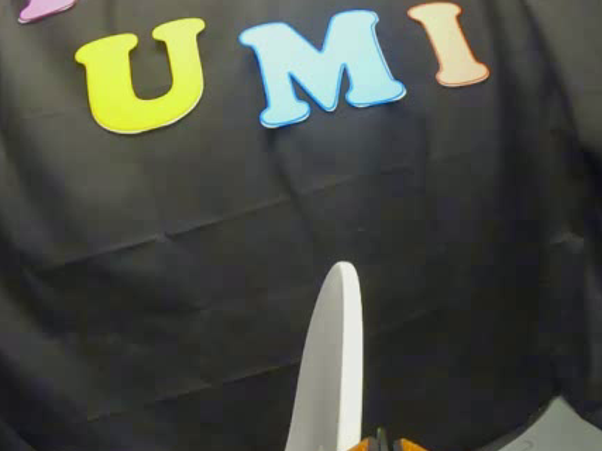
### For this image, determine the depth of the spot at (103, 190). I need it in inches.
about 39.1 inches

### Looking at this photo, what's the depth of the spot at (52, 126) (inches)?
about 38.3 inches

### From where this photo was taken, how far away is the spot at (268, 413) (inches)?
about 40.0 inches

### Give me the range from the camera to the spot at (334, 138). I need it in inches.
about 42.2 inches

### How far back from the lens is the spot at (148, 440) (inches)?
about 38.1 inches

